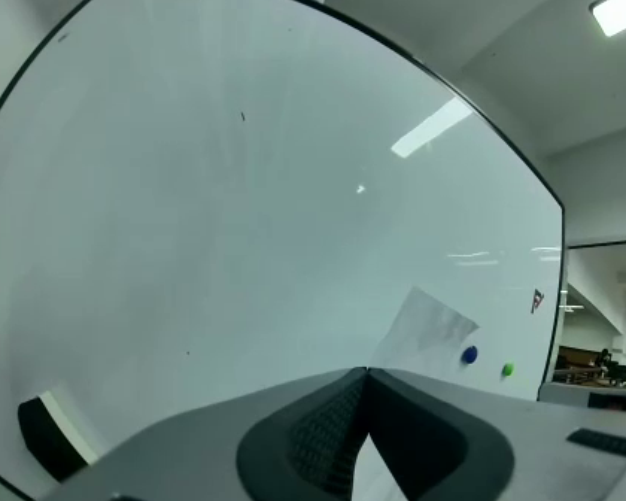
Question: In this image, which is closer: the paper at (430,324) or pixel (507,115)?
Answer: the paper at (430,324)

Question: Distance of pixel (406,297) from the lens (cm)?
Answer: roughly 25.6 cm

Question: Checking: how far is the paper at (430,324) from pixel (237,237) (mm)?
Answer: roughly 255 mm

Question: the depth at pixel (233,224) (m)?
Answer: roughly 0.222 m

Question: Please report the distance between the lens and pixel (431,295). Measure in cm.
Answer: roughly 26.5 cm

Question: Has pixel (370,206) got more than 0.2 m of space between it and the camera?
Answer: yes

